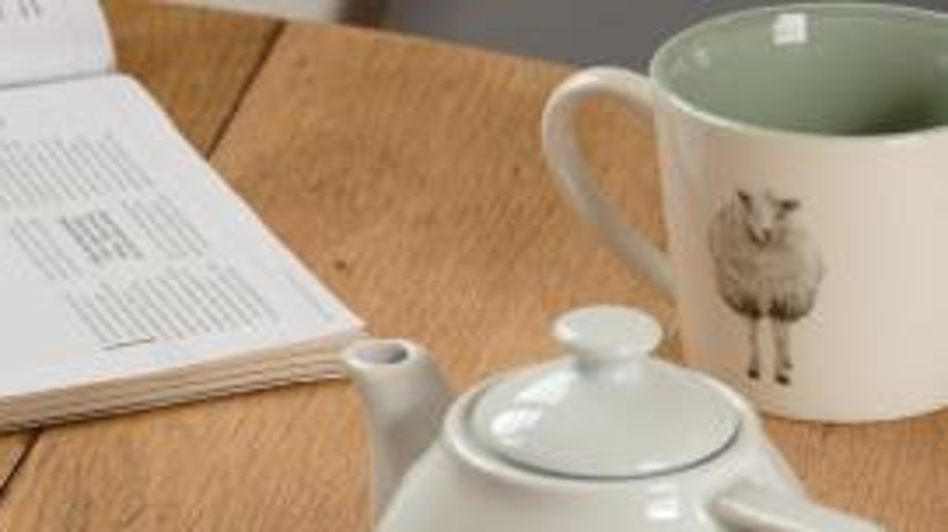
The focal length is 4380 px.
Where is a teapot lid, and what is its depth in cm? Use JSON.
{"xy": [603, 404], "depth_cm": 130.6}
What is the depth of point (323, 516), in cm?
154.0
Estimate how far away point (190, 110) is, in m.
1.91
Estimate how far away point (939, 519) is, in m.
1.53
